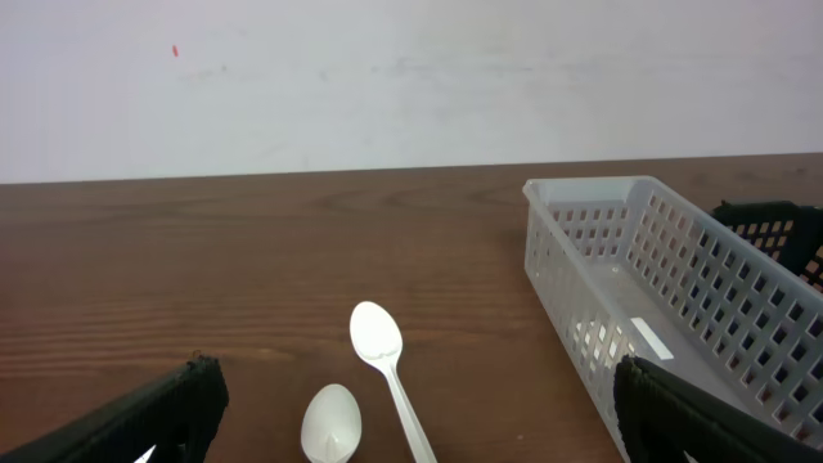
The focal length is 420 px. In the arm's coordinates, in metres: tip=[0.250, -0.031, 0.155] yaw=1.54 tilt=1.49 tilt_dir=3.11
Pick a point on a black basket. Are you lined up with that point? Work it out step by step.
Black basket: pixel (778, 225)
Going straight down, the gripper lands: below the picture
Offset right in the picture ~ 0.326 m
Offset up in the picture ~ 0.256 m
Picture right, in the arm's axes = (cos(yaw), sin(yaw)) = (cos(1.54), sin(1.54)) = (0.031, 1.000)
Picture up, in the arm's axes = (-sin(yaw), cos(yaw)) = (-1.000, 0.031)
Move = offset right * picture right + offset up * picture up = 0.326 * (0.031, 1.000) + 0.256 * (-1.000, 0.031) = (-0.246, 0.334) m
Goal = tip + move = (0.250, -0.031) + (-0.246, 0.334) = (0.004, 0.303) m
Length of the move = sqrt((-0.246)**2 + 0.334**2) = 0.415 m
Lined up (within 0.02 m)? 0.415 >= 0.02, so no
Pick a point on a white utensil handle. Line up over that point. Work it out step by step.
White utensil handle: pixel (416, 436)
Going straight down, the gripper lands: below the picture
Offset right in the picture ~ 0.005 m
Offset up in the picture ~ 0.093 m
Picture right, in the arm's axes = (cos(yaw), sin(yaw)) = (cos(1.54), sin(1.54)) = (0.031, 1.000)
Picture up, in the arm's axes = (-sin(yaw), cos(yaw)) = (-1.000, 0.031)
Move = offset right * picture right + offset up * picture up = 0.005 * (0.031, 1.000) + 0.093 * (-1.000, 0.031) = (-0.093, 0.008) m
Goal = tip + move = (0.250, -0.031) + (-0.093, 0.008) = (0.157, -0.023) m
Length of the move = sqrt((-0.093)**2 + 0.008**2) = 0.093 m
Lined up before the move (within 0.02 m)? 0.093 >= 0.02, so no
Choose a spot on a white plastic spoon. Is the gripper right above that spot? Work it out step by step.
White plastic spoon: pixel (332, 425)
Going straight down, the gripper lands: below the picture
Offset right in the picture ~ -0.047 m
Offset up in the picture ~ 0.098 m
Picture right, in the arm's axes = (cos(yaw), sin(yaw)) = (cos(1.54), sin(1.54)) = (0.031, 1.000)
Picture up, in the arm's axes = (-sin(yaw), cos(yaw)) = (-1.000, 0.031)
Move = offset right * picture right + offset up * picture up = -0.047 * (0.031, 1.000) + 0.098 * (-1.000, 0.031) = (-0.099, -0.044) m
Goal = tip + move = (0.250, -0.031) + (-0.099, -0.044) = (0.151, -0.075) m
Length of the move = sqrt((-0.099)**2 + (-0.044)**2) = 0.108 m
Lined up (within 0.02 m)? 0.108 >= 0.02, so no
